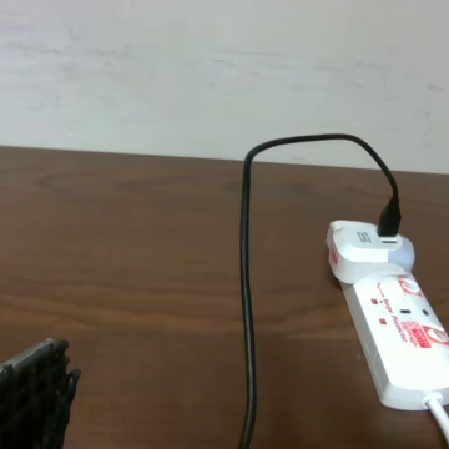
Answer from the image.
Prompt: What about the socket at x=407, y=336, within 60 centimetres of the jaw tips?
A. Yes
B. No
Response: A.

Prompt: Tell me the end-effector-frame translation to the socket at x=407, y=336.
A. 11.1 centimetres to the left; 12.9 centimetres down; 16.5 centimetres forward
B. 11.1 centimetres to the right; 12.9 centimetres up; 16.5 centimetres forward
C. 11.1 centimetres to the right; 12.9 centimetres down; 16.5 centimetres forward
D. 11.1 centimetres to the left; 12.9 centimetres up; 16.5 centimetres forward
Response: C.

